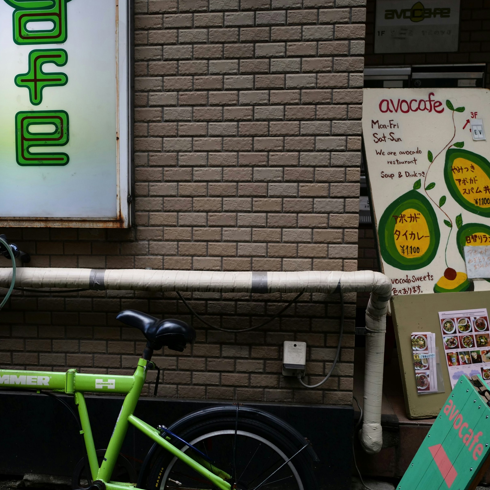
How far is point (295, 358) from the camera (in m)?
3.53
